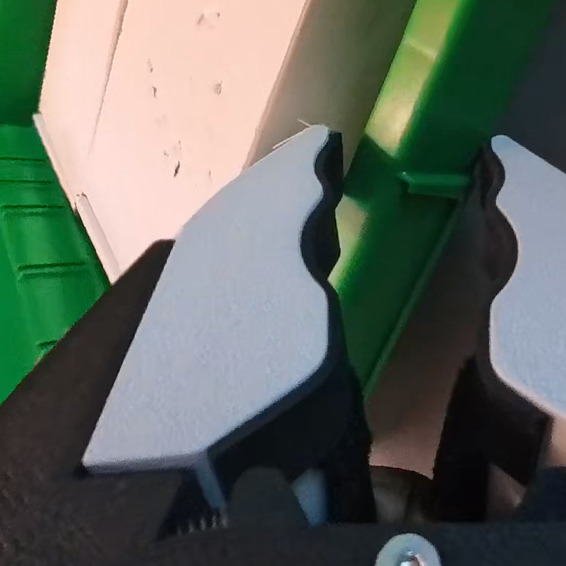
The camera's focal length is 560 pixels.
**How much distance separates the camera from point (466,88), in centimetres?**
10.5 cm

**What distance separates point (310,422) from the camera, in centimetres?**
7.5 cm

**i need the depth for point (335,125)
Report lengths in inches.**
5.8 in

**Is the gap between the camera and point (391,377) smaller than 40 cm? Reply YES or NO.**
YES

